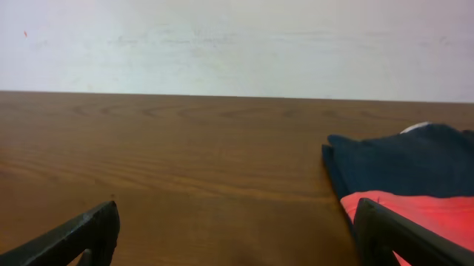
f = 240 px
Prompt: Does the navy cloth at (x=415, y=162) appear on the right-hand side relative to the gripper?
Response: yes

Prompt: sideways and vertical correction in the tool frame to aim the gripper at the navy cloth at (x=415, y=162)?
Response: 0.236 m right, then 0.096 m down

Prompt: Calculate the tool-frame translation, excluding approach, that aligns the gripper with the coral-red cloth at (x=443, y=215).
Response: 0.223 m right, then 0.116 m down

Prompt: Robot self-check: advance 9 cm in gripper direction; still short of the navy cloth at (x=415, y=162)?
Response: yes

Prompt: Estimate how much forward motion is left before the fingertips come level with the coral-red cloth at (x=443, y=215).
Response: 0.125 m

